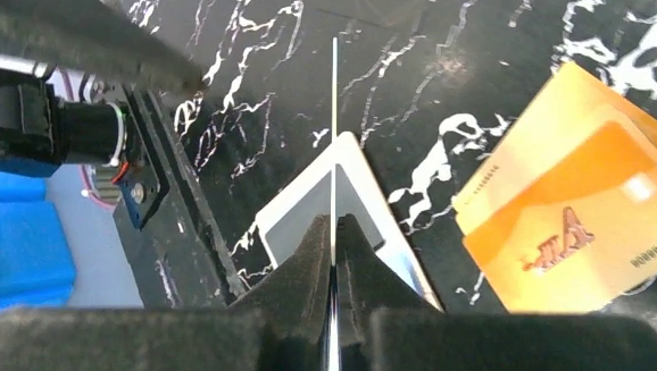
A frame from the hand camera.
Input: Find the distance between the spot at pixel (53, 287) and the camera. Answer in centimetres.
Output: ~60.8 centimetres
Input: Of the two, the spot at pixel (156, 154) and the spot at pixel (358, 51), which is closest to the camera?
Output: the spot at pixel (358, 51)
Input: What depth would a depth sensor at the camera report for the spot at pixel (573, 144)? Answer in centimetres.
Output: ~19.7 centimetres
